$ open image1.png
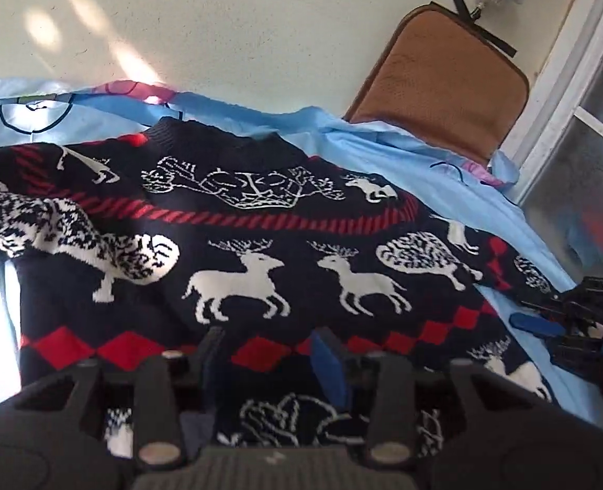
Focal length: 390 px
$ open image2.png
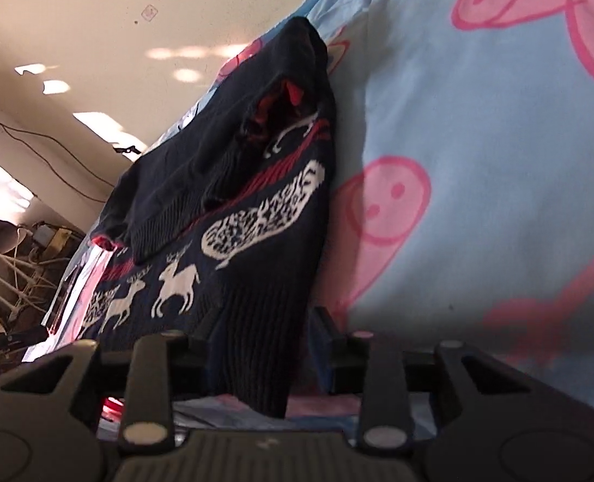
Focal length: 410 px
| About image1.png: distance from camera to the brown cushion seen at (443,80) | 54 cm |
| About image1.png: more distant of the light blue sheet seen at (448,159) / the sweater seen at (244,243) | the light blue sheet |
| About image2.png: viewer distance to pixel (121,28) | 62 cm |
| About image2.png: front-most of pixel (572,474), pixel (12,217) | pixel (572,474) |
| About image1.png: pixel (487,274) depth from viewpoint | 36 cm |
